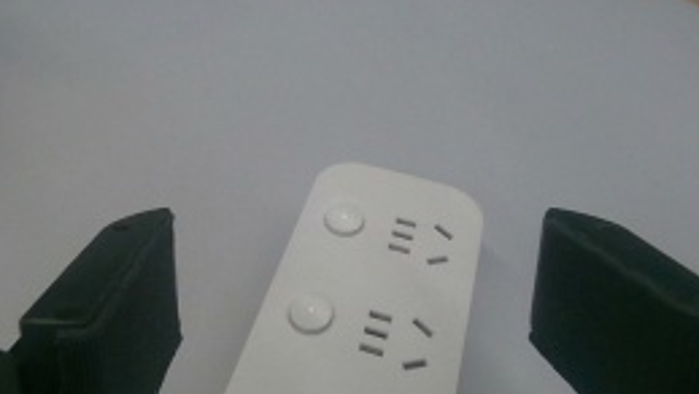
<question>How far does the camera sit from the power strip located at (354, 360) (millimeters)? Don't guess: give 'null' if it isn't shown.</question>
<answer>182 mm</answer>
